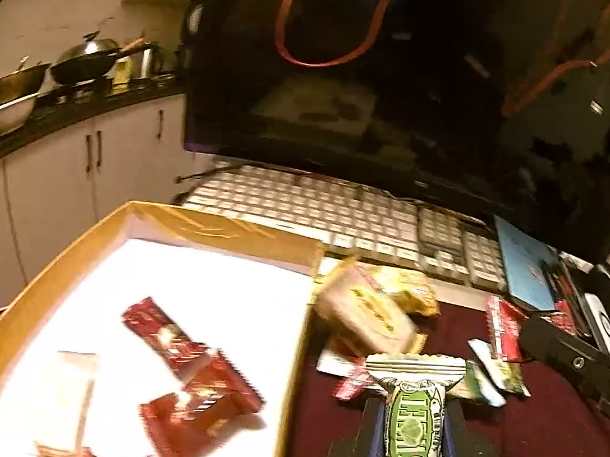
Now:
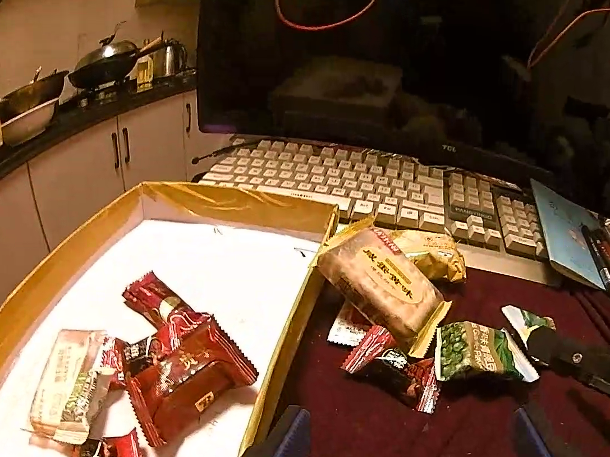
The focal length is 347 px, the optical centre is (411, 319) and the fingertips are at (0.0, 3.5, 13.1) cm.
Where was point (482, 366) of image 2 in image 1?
[456, 393]
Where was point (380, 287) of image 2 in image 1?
[367, 324]
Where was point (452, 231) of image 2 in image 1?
[424, 267]
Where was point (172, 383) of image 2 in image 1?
[193, 412]
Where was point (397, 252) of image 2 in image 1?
[378, 289]
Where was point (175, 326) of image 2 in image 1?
[178, 354]
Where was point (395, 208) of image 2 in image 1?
[372, 243]
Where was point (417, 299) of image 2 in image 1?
[398, 334]
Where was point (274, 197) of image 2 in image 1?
[261, 228]
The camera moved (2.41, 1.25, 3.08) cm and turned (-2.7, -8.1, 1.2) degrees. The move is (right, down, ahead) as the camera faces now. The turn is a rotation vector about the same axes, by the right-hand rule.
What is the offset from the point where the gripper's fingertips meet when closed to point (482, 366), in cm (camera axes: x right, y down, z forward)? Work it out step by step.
Match in image 1: (456, 393)
Lens distortion: small
Without the rotation = (456, 393) rotated by (2.7, 8.1, -1.2) degrees = (508, 376)
Disparity in x = 508 − 482 = 26 px
Pixels from centre = 508 − 411 = 97 px
Depth = (focal length × move right − pixels from centre × move ahead) / disparity = (347 × 2.41 − 97 × 3.08) / 26 = (836.27 − 298.76) / 26 = 537.51 / 26 = 20.7 cm
Right of the camera = (x − centre x) × depth / focal length = (482 − 411) × 20.7 / 347 = 4.2 cm
Down from the camera = (y − centre y) × depth / focal length = (366 − 319) × 20.7 / 347 = 2.8 cm
Offset = (right, down, depth) − fingertips = (4.2, 2.8, 20.7) − (0.0, 3.5, 13.1) = (4.2, -0.7, 7.6) cm
Would closing now pinch that exact spot? no
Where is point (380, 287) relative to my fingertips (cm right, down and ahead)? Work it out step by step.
Match in image 1: (367, 324)
Lens distortion: small
Without the rotation = (367, 324) rotated by (2.7, 8.1, -1.2) degrees = (416, 308)
Disparity in x = 416 − 380 = 36 px
Pixels from centre = 416 − 411 = 5 px
Depth = (focal length × move right − pixels from centre × move ahead) / disparity = (347 × 2.41 − 5 × 3.08) / 36 = (836.27 − 15.4) / 36 = 820.87 / 36 = 22.8 cm
Right of the camera = (x − centre x) × depth / focal length = (380 − 411) × 22.8 / 347 = -2.0 cm
Down from the camera = (y − centre y) × depth / focal length = (287 − 319) × 22.8 / 347 = -2.1 cm
Offset = (right, down, depth) − fingertips = (-2.0, -2.1, 22.8) − (0.0, 3.5, 13.1) = (-2.0, -5.6, 9.7) cm
Would closing now pinch that exact spot? no
